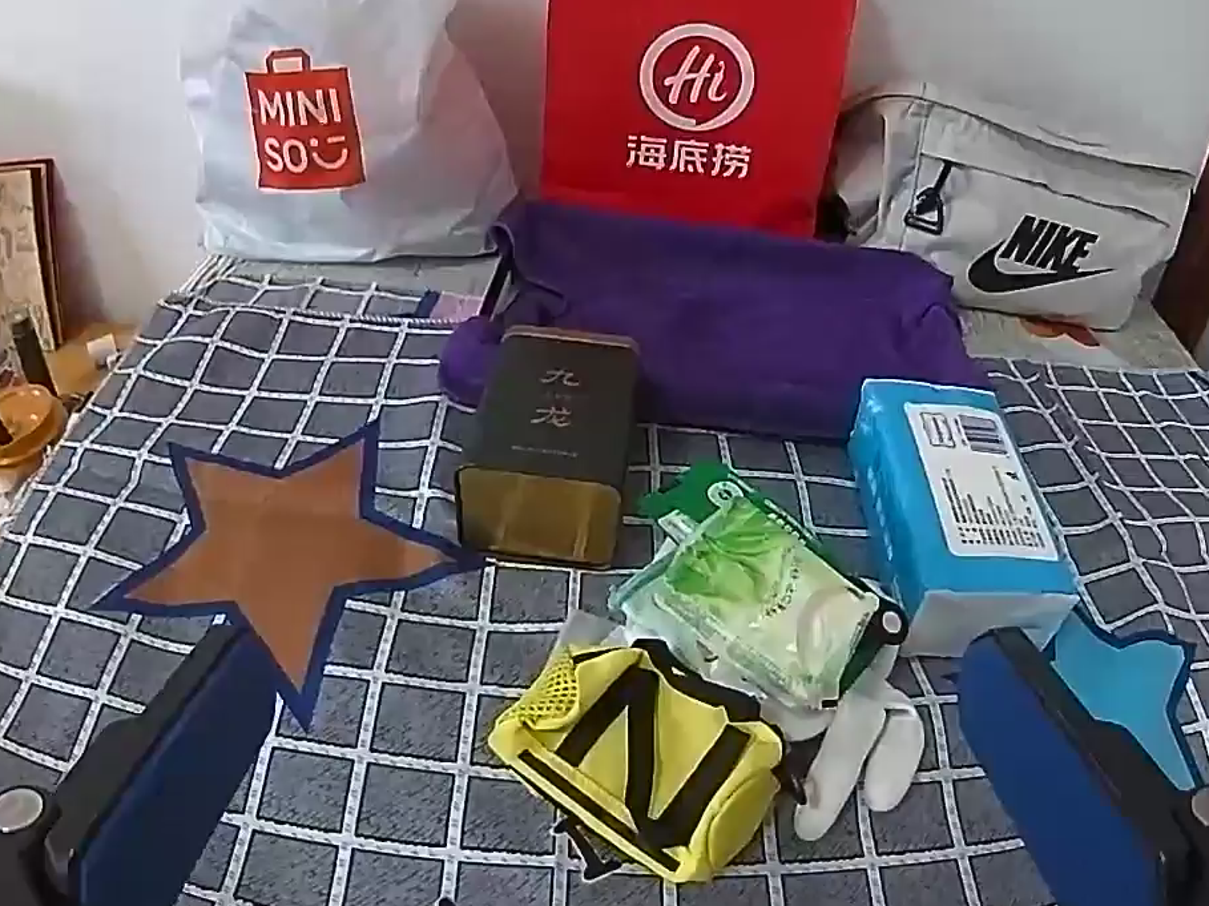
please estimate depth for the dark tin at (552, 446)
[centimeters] 38.0 cm.
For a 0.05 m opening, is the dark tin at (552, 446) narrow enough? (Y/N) N.
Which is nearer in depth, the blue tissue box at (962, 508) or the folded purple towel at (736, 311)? The blue tissue box.
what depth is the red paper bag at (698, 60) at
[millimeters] 562 mm.
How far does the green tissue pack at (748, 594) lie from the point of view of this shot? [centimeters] 30.0 cm.
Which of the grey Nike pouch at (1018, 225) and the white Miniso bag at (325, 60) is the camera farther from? The grey Nike pouch.
